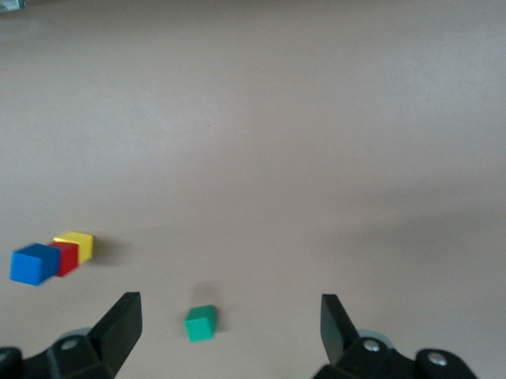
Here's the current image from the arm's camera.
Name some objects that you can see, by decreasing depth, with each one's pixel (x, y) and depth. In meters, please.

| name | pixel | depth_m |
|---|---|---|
| yellow cube | [84, 242] | 0.609 |
| green cube | [200, 323] | 0.606 |
| red cube | [69, 252] | 0.555 |
| blue cube | [34, 264] | 0.494 |

